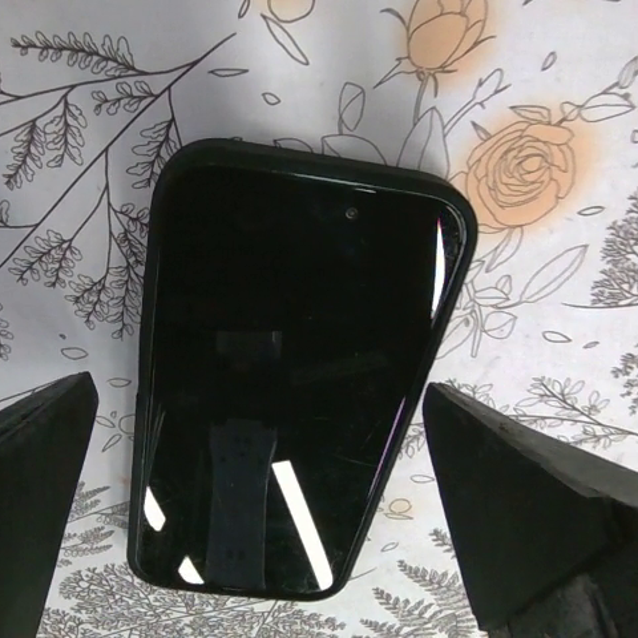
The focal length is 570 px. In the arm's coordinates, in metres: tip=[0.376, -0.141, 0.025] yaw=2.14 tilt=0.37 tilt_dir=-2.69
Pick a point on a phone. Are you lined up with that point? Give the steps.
Phone: at (295, 302)
Spot straight below the gripper: (253, 389)
Gap right in the image ≈ 0.010 m
Gap up in the image ≈ 0.025 m
Image right, in the arm's axes = (cos(yaw), sin(yaw)) = (cos(2.14), sin(2.14)) = (-0.539, 0.842)
Image up, in the arm's axes = (-sin(yaw), cos(yaw)) = (-0.842, -0.539)
Move = gap right × image right + gap up × image up = 0.010 × (-0.539, 0.842) + 0.025 × (-0.842, -0.539) = (-0.026, -0.005) m
Target = tip + move = (0.376, -0.141) + (-0.026, -0.005) = (0.350, -0.146) m
Distance to move = √((-0.026)² + (-0.005)²) = 0.026 m
Lined up (within 0.02 m)? 0.026 ≥ 0.02, so no
